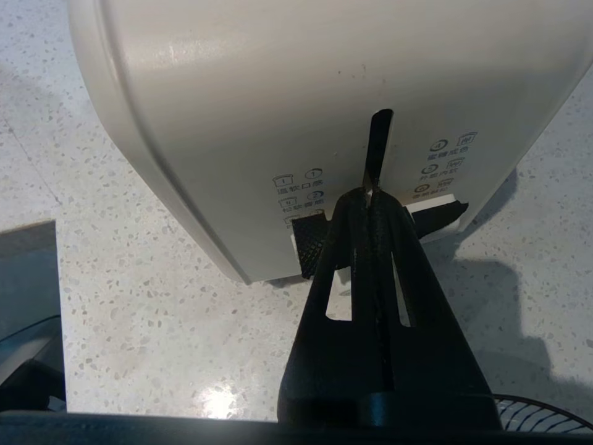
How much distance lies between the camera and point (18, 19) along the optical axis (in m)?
0.292

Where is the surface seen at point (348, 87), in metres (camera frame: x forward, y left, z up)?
(0.082, -0.011, 0.028)

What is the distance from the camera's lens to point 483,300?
0.723 feet

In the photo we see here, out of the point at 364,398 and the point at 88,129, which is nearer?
the point at 364,398

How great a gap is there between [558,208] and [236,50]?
23.4 centimetres

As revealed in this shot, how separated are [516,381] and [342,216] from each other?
0.171m

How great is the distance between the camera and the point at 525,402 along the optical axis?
193mm

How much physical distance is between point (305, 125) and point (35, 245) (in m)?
0.249

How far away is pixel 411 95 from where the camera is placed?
84mm

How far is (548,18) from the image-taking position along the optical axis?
0.078m

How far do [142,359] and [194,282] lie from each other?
0.050 m

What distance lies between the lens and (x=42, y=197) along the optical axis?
255 mm

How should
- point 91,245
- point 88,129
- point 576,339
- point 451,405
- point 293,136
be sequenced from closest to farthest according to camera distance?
point 451,405 → point 293,136 → point 576,339 → point 91,245 → point 88,129

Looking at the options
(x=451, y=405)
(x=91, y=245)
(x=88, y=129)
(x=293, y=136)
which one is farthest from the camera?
(x=88, y=129)

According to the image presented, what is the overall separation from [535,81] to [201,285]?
0.197m

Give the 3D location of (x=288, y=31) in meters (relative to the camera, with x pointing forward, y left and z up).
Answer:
(0.078, 0.002, 0.038)

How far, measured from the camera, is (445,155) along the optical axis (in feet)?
0.347

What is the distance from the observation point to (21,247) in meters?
0.265

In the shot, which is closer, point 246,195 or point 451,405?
point 451,405

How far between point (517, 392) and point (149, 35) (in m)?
0.235

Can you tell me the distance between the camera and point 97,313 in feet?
0.764

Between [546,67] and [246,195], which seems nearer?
[546,67]

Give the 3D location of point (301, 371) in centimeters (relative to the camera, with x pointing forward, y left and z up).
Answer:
(7.3, -0.1, -2.8)
